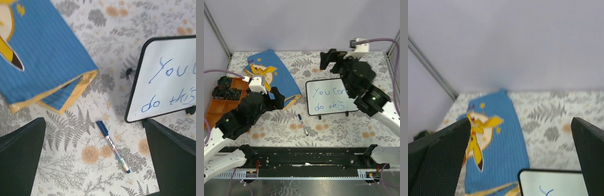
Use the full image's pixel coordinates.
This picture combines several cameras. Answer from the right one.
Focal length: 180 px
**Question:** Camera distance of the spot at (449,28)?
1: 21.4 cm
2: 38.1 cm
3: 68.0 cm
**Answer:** 3

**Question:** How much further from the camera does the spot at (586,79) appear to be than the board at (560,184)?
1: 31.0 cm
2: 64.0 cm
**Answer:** 1

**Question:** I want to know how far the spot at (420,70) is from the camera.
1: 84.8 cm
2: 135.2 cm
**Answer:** 1

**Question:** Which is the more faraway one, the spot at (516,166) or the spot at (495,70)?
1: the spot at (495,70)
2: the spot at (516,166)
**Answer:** 1

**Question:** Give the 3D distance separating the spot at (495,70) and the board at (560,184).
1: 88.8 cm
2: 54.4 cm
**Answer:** 2

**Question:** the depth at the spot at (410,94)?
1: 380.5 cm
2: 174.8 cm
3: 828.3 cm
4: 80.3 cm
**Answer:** 4

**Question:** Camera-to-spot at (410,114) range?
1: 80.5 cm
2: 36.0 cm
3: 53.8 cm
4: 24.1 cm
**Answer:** 1

